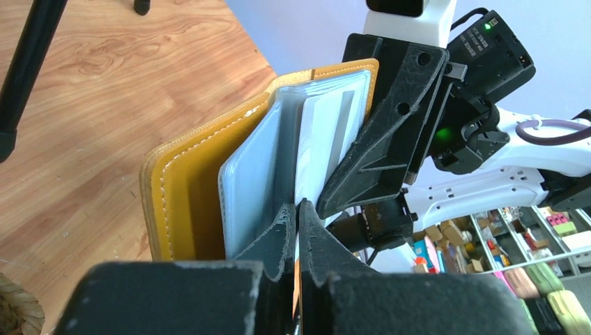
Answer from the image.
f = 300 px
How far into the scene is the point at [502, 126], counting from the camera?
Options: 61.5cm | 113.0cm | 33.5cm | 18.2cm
33.5cm
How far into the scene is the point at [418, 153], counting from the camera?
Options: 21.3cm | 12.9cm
21.3cm
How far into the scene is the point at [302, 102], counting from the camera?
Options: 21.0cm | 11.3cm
11.3cm
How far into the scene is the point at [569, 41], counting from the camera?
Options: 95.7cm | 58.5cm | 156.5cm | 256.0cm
58.5cm
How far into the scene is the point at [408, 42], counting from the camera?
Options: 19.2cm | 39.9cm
19.2cm
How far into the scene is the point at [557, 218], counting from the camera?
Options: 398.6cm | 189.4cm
398.6cm
